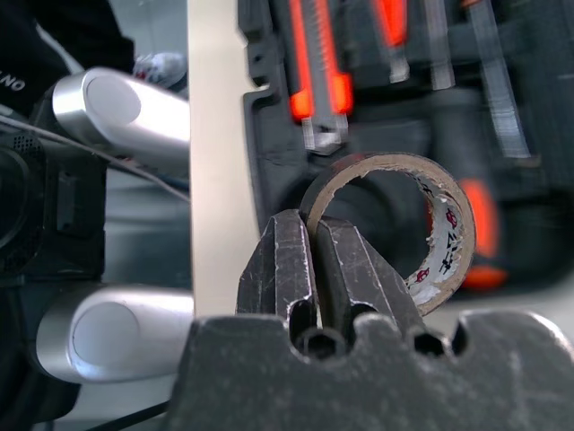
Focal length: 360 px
- farther from viewpoint the tape roll near (448, 235) vs pixel (412, 78): pixel (412, 78)
- pixel (127, 155) minus pixel (473, 225) depth: 0.32 meters
- pixel (558, 15) distance from viewpoint: 0.16 meters
- pixel (322, 127) z-depth: 0.17 meters
- estimated depth of pixel (522, 161): 0.16 meters
